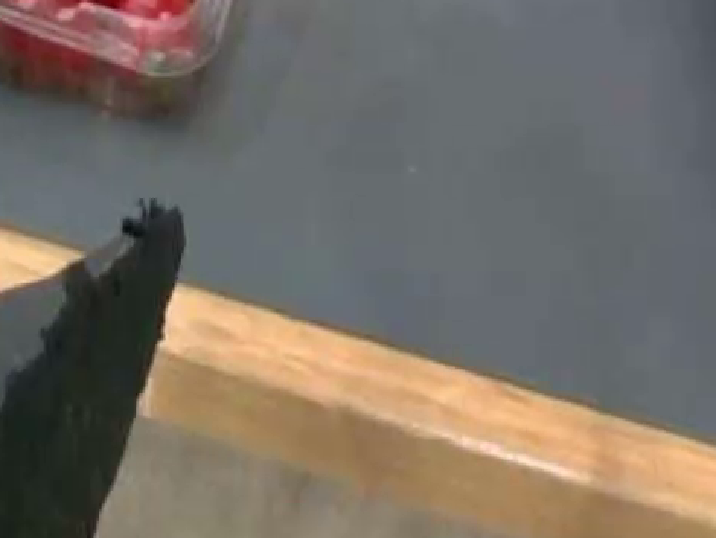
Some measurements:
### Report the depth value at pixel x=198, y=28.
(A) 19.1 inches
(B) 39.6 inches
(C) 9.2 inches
(C) 9.2 inches

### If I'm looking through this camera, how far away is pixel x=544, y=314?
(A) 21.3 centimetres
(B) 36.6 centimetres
(A) 21.3 centimetres

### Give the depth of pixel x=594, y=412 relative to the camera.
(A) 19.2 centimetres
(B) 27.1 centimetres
(A) 19.2 centimetres

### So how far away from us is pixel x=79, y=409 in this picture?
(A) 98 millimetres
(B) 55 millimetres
(A) 98 millimetres

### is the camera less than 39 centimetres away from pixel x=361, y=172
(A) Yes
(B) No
(A) Yes

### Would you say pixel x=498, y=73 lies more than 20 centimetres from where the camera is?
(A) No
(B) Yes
(B) Yes

